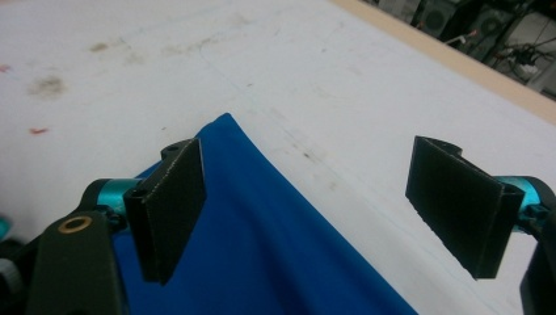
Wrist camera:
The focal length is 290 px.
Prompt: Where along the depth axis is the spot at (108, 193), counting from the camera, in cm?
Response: 8.0 cm

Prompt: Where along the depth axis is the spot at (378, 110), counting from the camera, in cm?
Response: 25.3 cm

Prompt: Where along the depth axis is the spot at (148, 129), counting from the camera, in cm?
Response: 22.6 cm

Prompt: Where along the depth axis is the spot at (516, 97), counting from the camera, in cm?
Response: 27.5 cm

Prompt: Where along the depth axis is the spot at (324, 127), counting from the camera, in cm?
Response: 23.7 cm

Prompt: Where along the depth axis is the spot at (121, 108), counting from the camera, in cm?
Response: 23.8 cm

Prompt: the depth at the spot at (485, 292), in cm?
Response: 16.5 cm

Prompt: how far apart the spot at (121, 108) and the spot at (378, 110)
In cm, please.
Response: 22.2 cm

